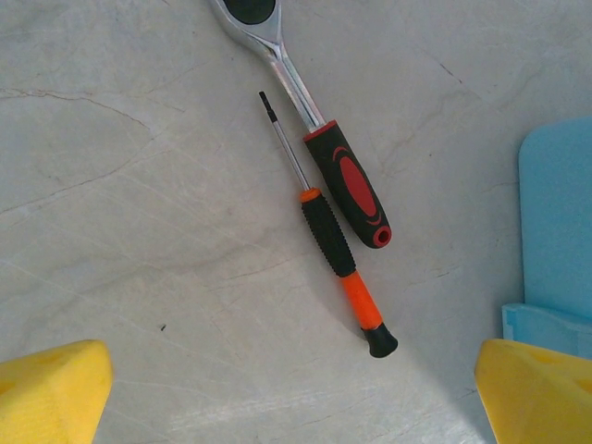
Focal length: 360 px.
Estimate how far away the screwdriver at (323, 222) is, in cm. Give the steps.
True span ≈ 1.3 cm
Endpoints: (311, 229), (335, 217)
Span in the image = √((335 - 311)² + (229 - 217)²) = 27 px
Depth = focal length × true span / span in the image = 360 × 1.3 / 27 = 17.3 cm
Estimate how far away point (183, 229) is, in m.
0.17
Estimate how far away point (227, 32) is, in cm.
16.3
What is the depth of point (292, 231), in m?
0.18
